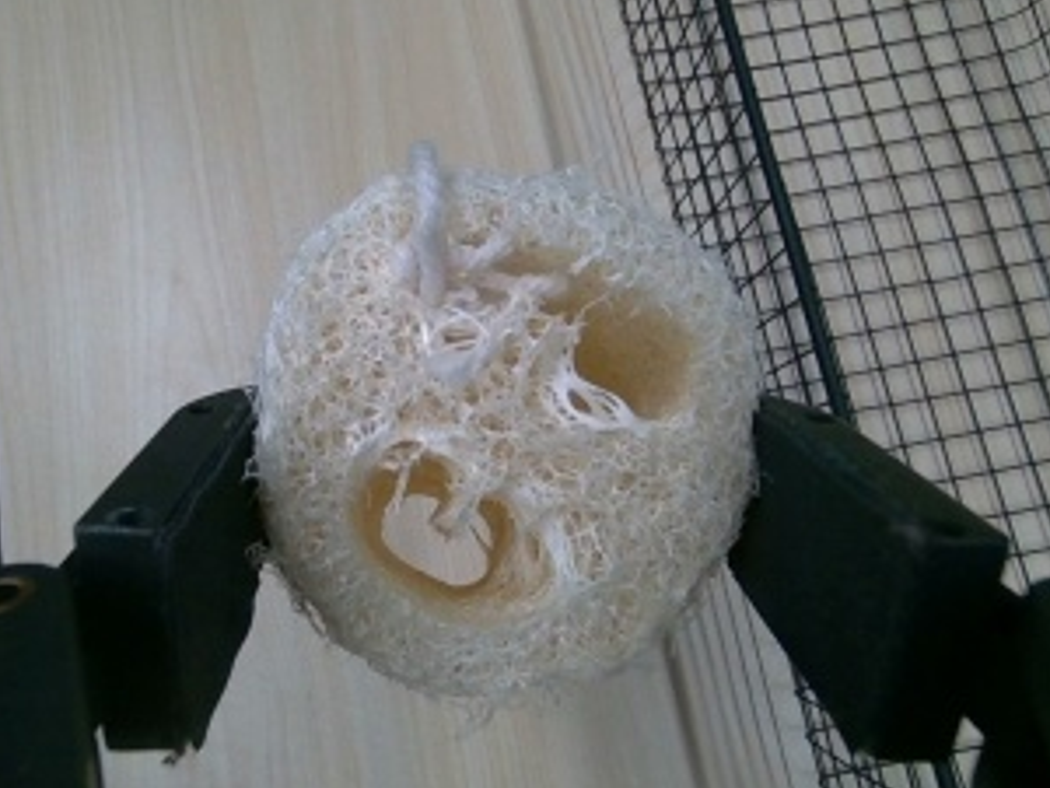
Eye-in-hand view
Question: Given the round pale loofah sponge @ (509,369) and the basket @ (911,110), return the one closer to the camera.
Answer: The round pale loofah sponge.

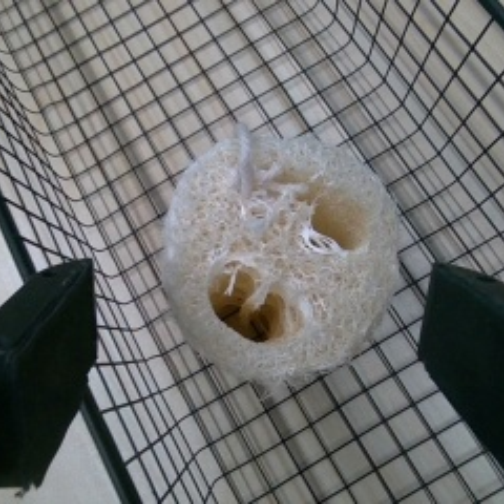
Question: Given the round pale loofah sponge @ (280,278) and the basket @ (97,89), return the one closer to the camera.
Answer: The round pale loofah sponge.

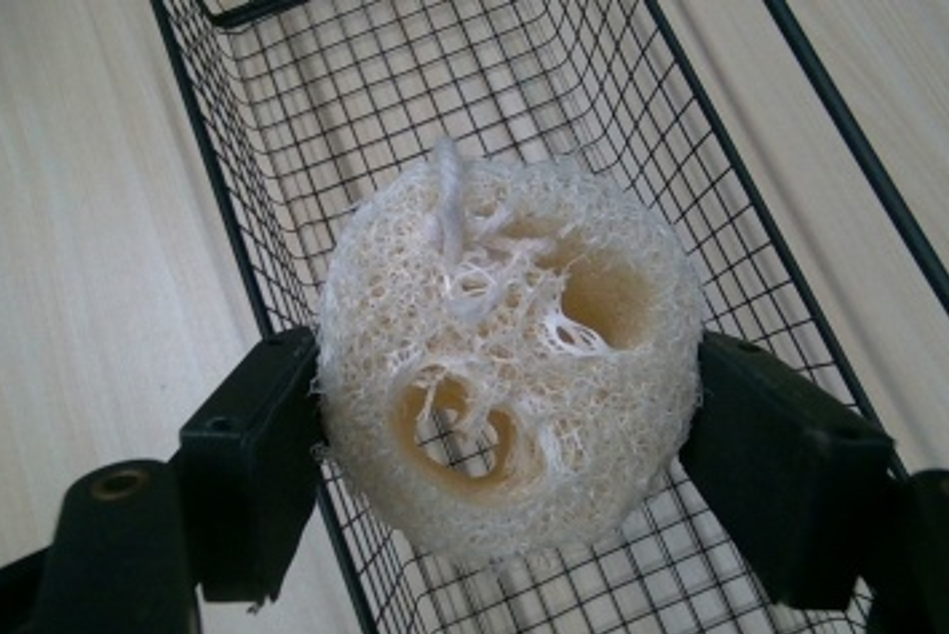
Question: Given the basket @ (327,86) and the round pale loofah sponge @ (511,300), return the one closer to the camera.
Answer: The round pale loofah sponge.

